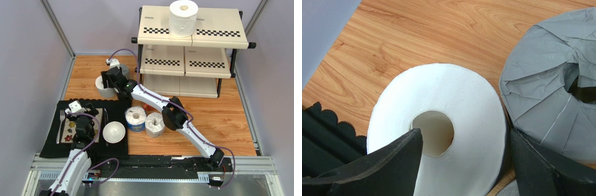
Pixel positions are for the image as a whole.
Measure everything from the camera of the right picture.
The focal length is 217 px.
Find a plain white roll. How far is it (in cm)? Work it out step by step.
Location: (472, 100)
Edge pixels: (395, 78), (489, 191)
Apparent span = sqrt((489 - 395)^2 + (191 - 78)^2) = 147 px
Actual span: about 11.1 cm
Distance = focal length * actual span / apparent span = 217 * 11.1 / 147 = 16.4 cm
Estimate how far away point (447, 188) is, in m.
0.14
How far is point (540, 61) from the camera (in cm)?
13.3
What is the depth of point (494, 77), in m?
0.26
